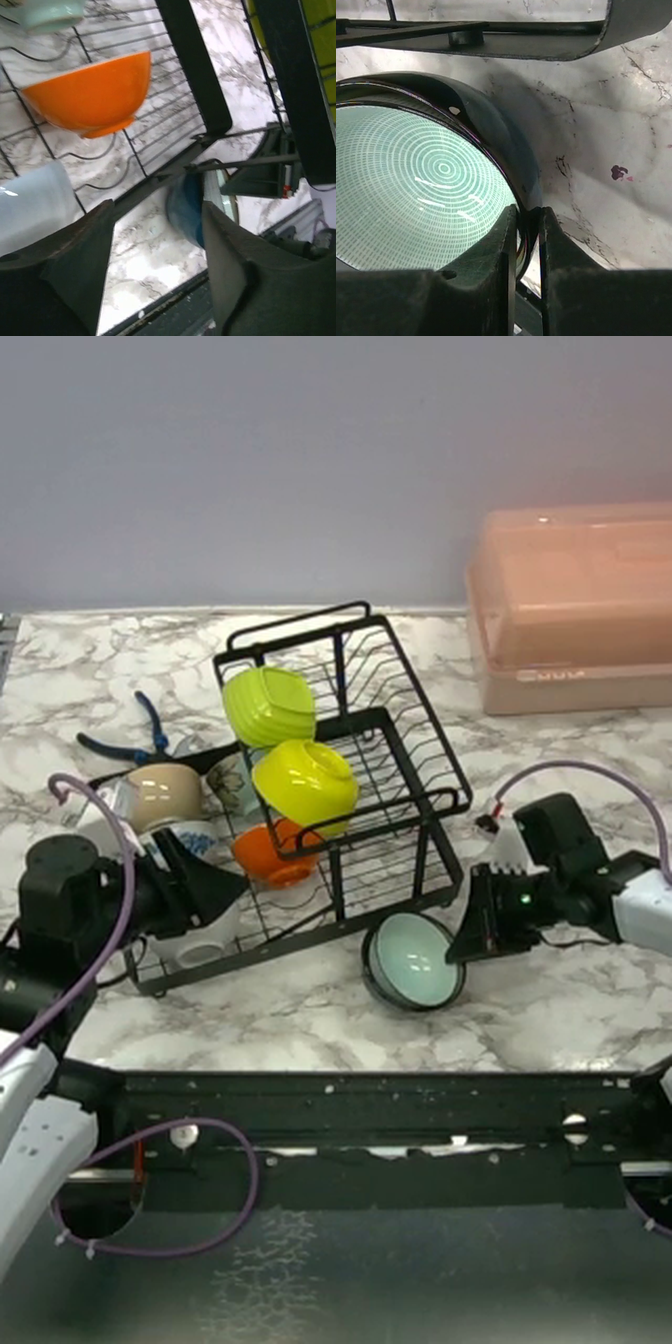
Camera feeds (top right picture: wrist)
Determine if the teal bowl at column 406, row 186 is positioned left of the end effector. Answer yes or no.
Answer: Yes
What's the approach-axis offset to the teal bowl at column 406, row 186 from the fingertips?
Answer: About 4 cm
